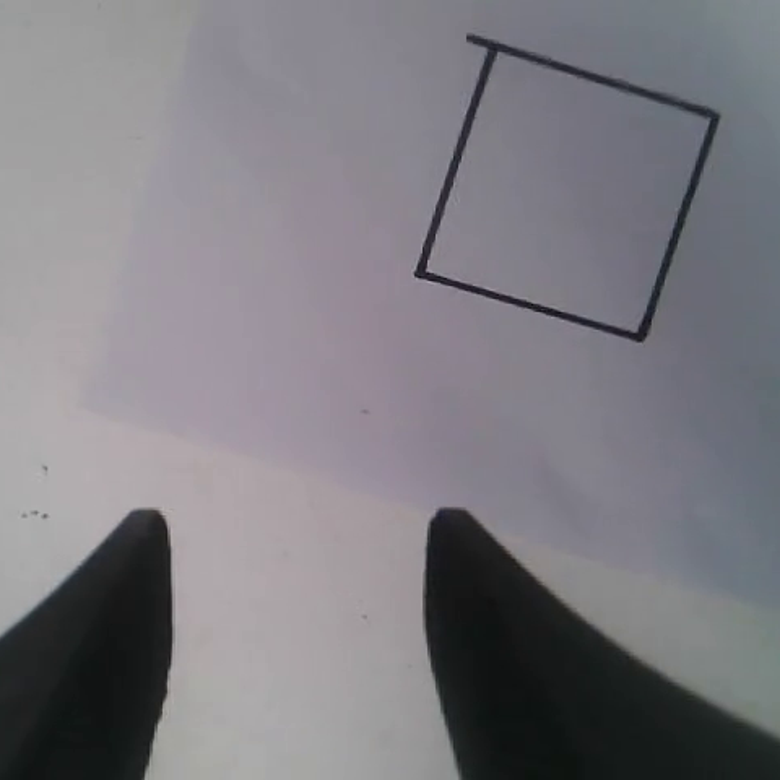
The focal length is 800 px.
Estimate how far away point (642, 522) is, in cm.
27.1
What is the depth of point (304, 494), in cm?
27.3
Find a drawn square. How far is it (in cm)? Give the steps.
Pixel: (567, 186)
Edges: (521, 307), (594, 74)
Apparent size = √((594 - 521)² + (307 - 74)²) = 244 px
Physical size ≈ 8.3 cm
Distance = focal length · physical size / apparent size = 800 · 8.3 / 244 = 27.2 cm
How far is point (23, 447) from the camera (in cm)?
27.4
